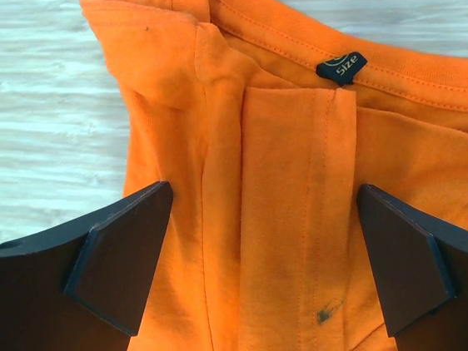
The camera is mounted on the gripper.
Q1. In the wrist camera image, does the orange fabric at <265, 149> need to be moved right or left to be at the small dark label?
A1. right

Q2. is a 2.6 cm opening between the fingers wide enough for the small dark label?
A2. yes

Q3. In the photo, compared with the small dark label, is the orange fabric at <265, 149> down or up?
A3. down

